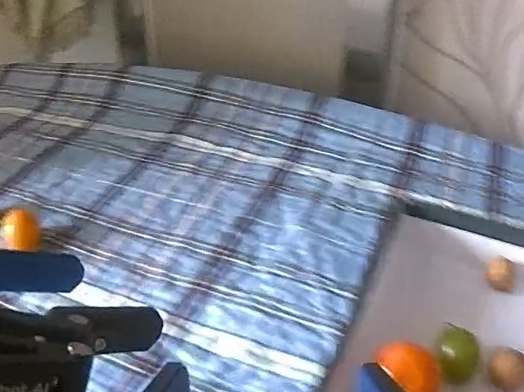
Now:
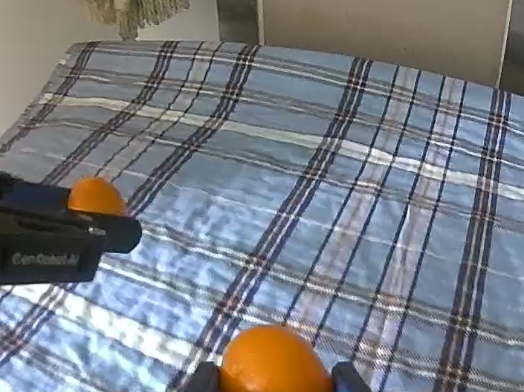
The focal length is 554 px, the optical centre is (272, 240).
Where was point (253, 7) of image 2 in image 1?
[142, 34]
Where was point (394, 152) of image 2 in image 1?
[219, 143]
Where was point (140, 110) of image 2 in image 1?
[38, 115]
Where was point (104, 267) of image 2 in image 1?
out of view
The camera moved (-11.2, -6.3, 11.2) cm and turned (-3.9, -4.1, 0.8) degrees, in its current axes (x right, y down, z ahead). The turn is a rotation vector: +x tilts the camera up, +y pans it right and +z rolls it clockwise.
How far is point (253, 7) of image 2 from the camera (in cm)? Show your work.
In image 1: (142, 34)
Lens distortion: too large to triangulate
Estimated depth ≈ 61.1 cm
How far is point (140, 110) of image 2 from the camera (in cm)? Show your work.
In image 1: (38, 115)
Lens distortion: too large to triangulate
Estimated depth ≈ 49.3 cm
